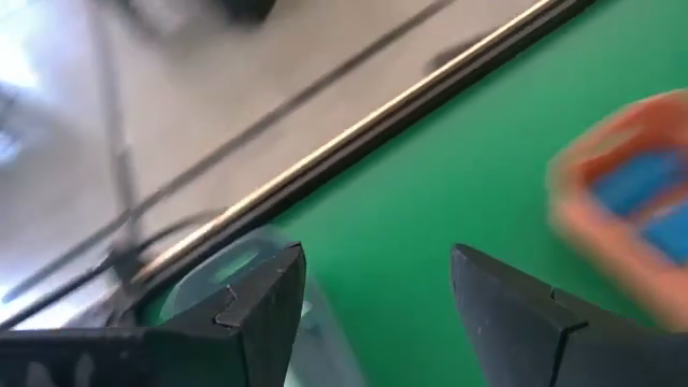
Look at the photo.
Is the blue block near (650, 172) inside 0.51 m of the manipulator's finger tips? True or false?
True.
